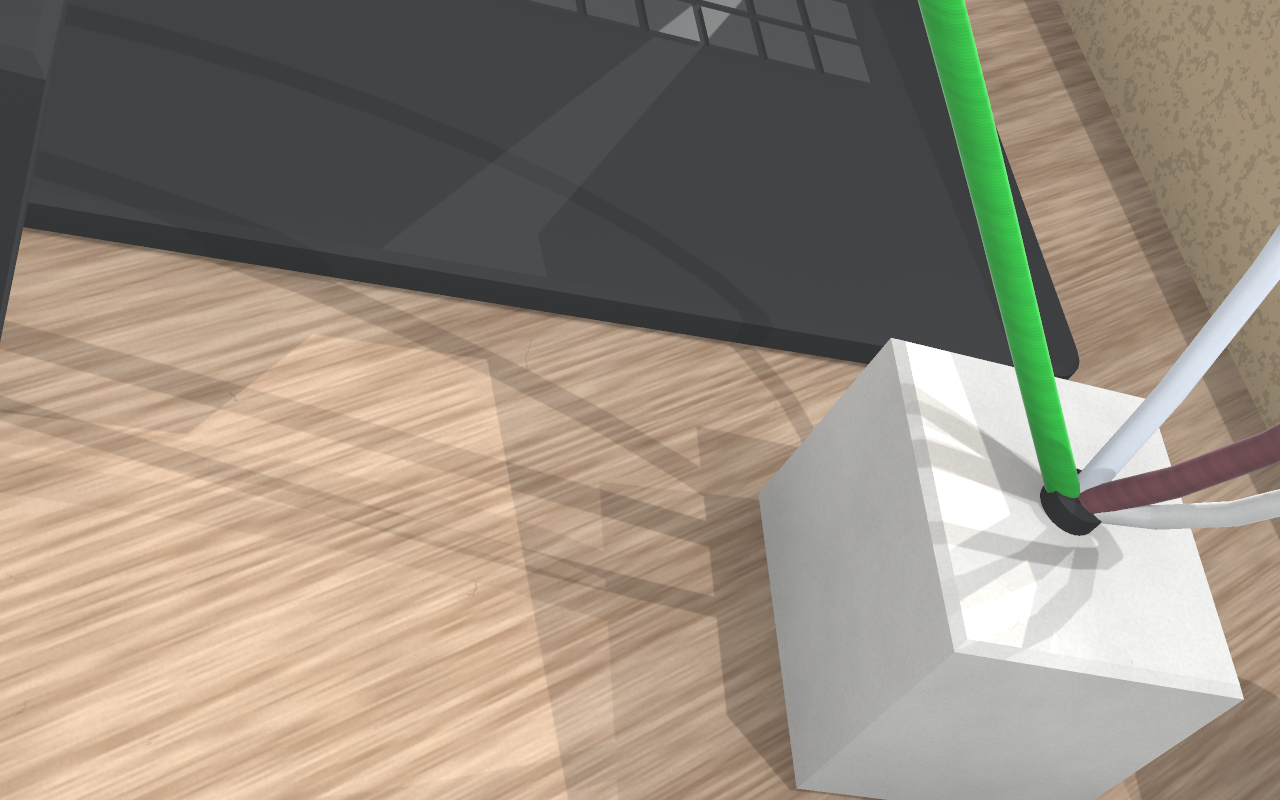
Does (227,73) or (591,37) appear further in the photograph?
(591,37)

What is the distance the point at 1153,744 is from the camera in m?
0.34

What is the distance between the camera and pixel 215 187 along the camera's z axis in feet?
1.20

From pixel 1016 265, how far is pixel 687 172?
155 millimetres

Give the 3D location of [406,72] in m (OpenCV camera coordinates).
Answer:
(-0.059, -0.082, 0.413)

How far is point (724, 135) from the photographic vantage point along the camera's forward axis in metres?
0.45

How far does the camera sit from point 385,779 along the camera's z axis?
1.025 feet

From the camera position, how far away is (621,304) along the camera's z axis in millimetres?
400

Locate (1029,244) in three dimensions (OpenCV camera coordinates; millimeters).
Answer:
(113, -45, 479)

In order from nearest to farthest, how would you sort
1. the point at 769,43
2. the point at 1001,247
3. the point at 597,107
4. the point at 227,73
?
the point at 1001,247 → the point at 227,73 → the point at 597,107 → the point at 769,43

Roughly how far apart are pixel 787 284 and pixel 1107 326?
0.399 feet

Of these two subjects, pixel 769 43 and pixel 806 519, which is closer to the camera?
pixel 806 519

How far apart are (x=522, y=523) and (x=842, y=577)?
0.231 ft

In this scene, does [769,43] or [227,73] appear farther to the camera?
[769,43]

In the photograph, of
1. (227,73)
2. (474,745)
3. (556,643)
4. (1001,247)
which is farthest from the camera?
(227,73)

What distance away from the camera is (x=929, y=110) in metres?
0.50

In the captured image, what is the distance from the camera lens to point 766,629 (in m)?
0.37

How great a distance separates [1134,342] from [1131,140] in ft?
0.32

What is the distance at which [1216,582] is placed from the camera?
444 mm

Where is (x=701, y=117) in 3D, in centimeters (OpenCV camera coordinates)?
(1.7, -7.7, 45.1)

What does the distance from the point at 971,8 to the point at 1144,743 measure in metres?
0.31

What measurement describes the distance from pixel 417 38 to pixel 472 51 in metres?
0.01

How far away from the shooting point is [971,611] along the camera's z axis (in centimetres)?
30.7
